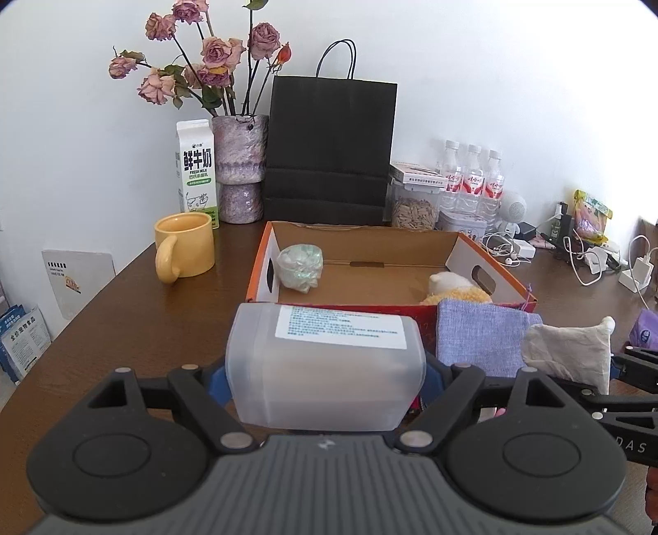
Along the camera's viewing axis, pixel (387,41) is 55.8 centimeters out.
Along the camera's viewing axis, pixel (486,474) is 4.4 centimeters out.
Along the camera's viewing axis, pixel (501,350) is 27.7 centimeters out.
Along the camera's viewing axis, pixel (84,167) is 69.1 centimeters out.
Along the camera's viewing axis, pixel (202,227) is 42.9 centimeters out.
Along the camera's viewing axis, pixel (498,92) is 59.4 centimeters out.
